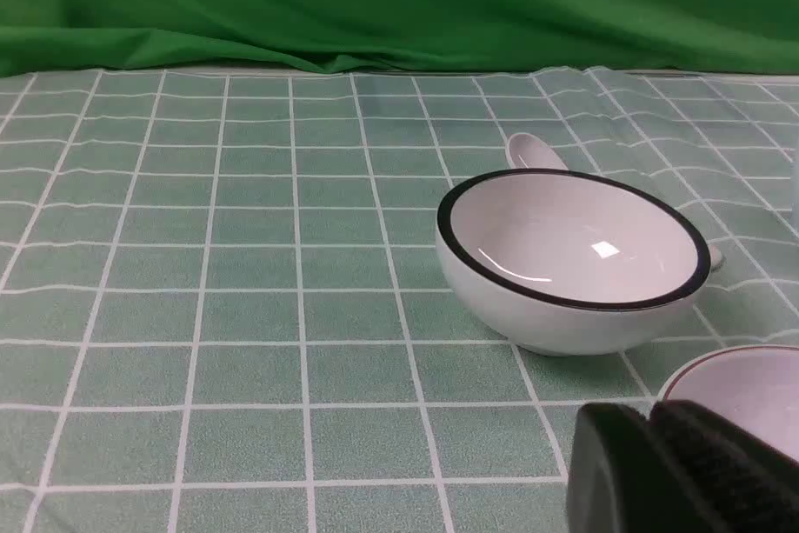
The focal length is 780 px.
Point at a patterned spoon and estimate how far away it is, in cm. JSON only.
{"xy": [531, 150], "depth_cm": 48.6}
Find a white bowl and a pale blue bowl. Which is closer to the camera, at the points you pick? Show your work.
White bowl: pixel (571, 262), depth ≈ 36.6 cm
Pale blue bowl: pixel (793, 400), depth ≈ 29.8 cm
Depths: 29.8 < 36.6
Answer: pale blue bowl
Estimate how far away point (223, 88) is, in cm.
58.1
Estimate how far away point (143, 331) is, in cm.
35.1
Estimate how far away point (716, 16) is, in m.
0.626
